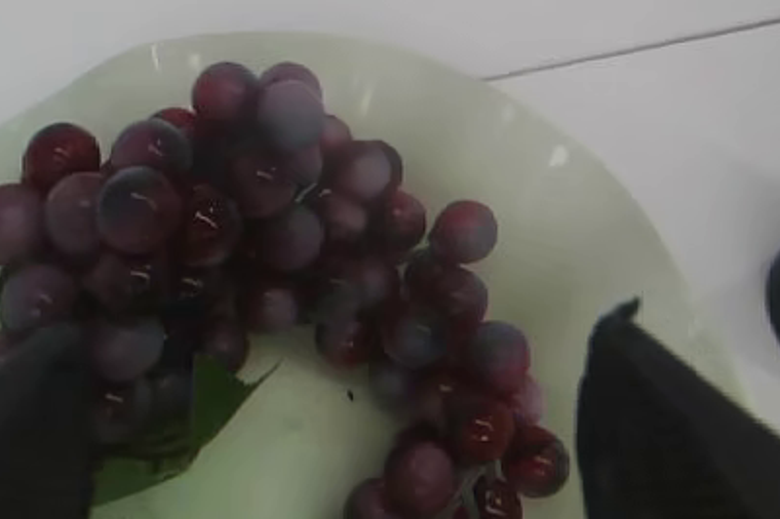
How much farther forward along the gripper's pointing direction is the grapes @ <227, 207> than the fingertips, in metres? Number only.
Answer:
0.098
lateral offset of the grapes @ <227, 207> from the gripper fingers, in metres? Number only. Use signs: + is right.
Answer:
-0.025
